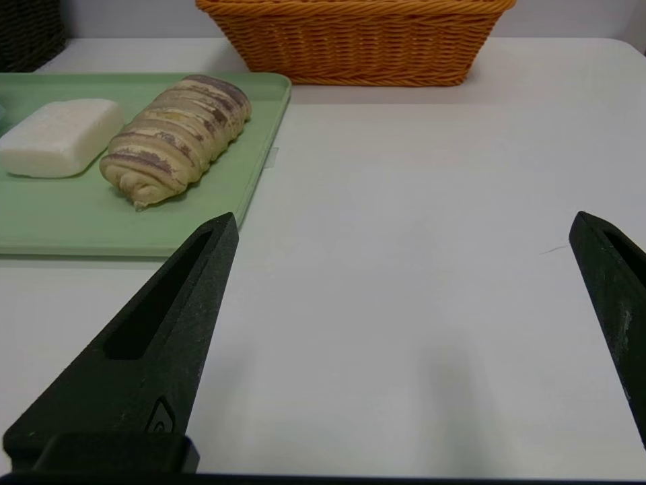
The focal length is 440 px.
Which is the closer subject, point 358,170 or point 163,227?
point 163,227

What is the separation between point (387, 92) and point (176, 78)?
0.727ft

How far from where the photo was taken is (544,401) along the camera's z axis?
188 mm

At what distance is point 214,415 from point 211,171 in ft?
0.654

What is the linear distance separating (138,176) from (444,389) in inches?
9.13

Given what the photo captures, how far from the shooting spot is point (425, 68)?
0.425m

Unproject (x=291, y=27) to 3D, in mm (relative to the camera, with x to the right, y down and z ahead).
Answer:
(-28, -197, 404)

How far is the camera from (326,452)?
0.182m

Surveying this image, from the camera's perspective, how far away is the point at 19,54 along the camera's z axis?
50.5 cm

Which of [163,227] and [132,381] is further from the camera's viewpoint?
[163,227]

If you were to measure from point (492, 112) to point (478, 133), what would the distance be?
4.6 centimetres

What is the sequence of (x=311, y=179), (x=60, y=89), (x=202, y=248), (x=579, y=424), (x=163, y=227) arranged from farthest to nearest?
(x=60, y=89) → (x=311, y=179) → (x=163, y=227) → (x=579, y=424) → (x=202, y=248)

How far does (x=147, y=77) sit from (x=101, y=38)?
0.196m

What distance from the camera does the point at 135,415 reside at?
2.71 inches

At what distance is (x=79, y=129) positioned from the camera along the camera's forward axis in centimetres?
35.0

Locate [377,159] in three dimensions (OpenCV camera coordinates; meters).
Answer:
(0.044, -0.066, 0.346)

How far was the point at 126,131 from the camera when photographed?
1.045 ft

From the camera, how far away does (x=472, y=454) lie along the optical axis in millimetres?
175

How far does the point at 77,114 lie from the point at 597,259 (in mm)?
391

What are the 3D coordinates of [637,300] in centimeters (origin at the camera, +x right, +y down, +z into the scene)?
(6.3, 1.2, 8.1)

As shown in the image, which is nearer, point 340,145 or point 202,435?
point 202,435

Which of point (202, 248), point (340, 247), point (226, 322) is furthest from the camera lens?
point (340, 247)

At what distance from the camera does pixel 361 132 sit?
38.1 cm
